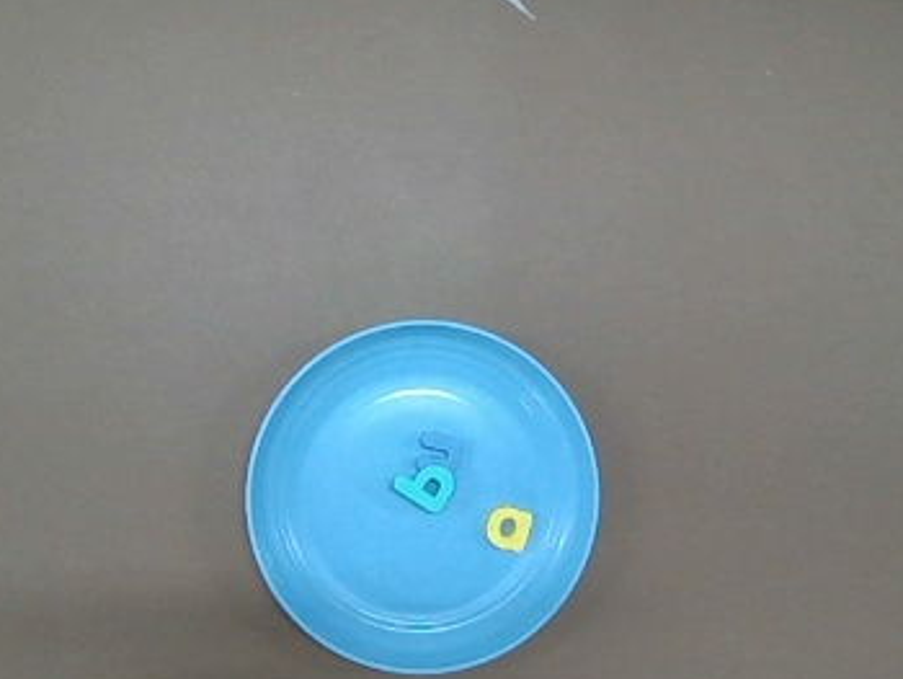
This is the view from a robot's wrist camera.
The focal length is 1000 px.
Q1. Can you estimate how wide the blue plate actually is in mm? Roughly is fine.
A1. 197 millimetres

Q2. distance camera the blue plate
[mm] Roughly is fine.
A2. 576 millimetres

